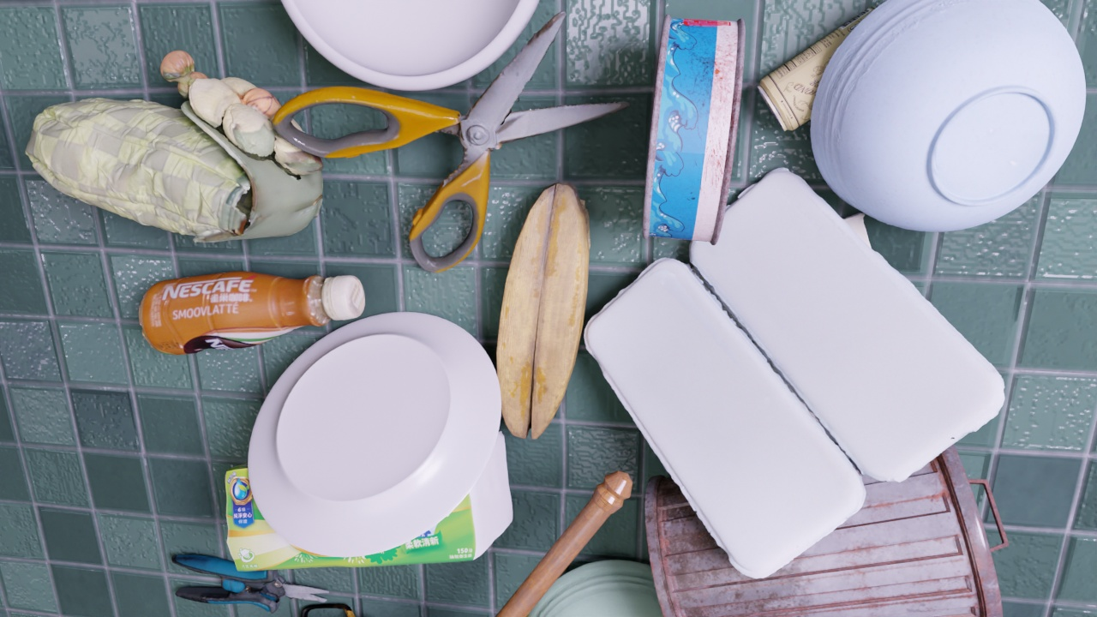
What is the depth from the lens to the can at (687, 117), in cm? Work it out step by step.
Edge pixels: (706, 20), (682, 240)
True span across the view ≈ 13.1 cm
Span in the image = √((706 - 682)² + (240 - 20)²) = 221 px
Focal length ≈ 790 px
Depth = focal length · true span / span in the image = 790 · 13.1 / 221 = 46.8 cm
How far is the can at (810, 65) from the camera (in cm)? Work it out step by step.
Edge pixels: (757, 85), (870, 10)
True span across the view ≈ 8.4 cm
Span in the image = √((870 - 757)² + (85 - 10)²) = 136 px
Depth = focal length · true span / span in the image = 790 · 8.4 / 136 = 48.8 cm
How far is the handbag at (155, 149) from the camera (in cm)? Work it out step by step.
Edge pixels: (42, 111), (316, 216)
True span across the view ≈ 20.0 cm
Span in the image = √((316 - 42)² + (216 - 111)²) = 293 px
Depth = focal length · true span / span in the image = 790 · 20.0 / 293 = 53.9 cm
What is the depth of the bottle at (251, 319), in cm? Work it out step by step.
Edge pixels: (139, 320), (365, 295)
True span across the view ≈ 17.2 cm
Span in the image = √((365 - 139)² + (320 - 295)²) = 227 px
Depth = focal length · true span / span in the image = 790 · 17.2 / 227 = 59.9 cm
